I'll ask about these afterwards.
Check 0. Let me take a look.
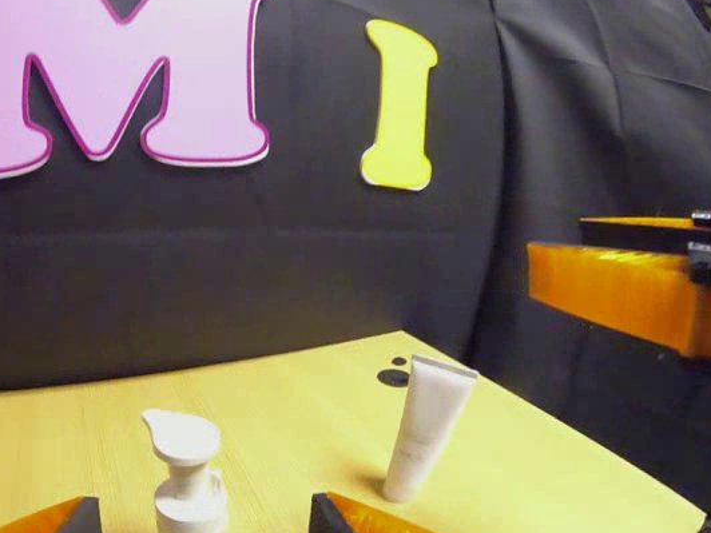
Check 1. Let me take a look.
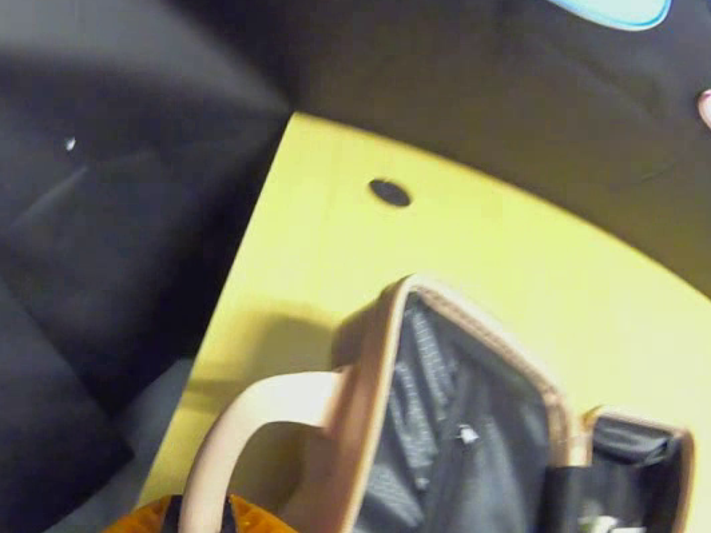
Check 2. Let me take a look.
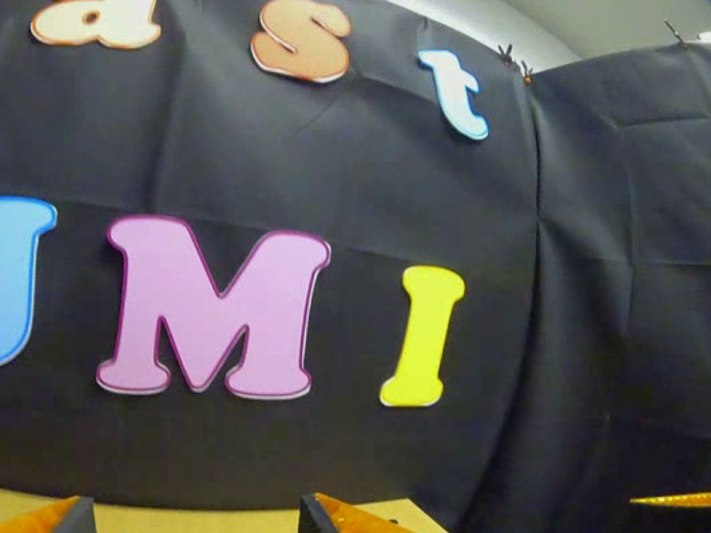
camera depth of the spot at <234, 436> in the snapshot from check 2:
666 millimeters
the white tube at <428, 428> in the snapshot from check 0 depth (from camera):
331 millimeters
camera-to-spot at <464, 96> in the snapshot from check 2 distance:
979 millimeters
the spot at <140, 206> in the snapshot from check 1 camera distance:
534 millimeters
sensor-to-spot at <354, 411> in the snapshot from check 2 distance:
767 millimeters
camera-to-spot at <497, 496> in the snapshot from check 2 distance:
920 millimeters
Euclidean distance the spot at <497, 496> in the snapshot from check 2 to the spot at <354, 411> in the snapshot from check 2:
542 millimeters
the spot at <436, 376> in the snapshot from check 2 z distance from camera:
857 millimeters
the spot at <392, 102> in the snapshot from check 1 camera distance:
509 millimeters
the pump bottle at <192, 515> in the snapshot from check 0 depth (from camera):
182 millimeters
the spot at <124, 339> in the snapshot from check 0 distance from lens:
469 millimeters
